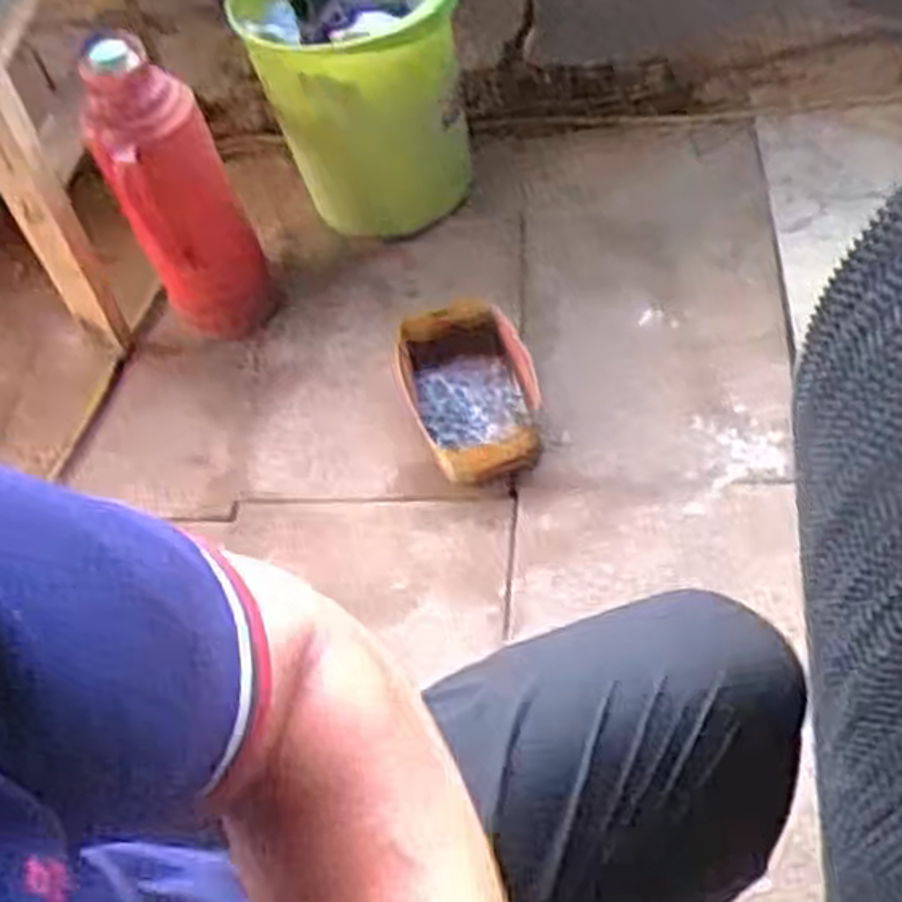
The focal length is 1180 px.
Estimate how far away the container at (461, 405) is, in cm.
123.0
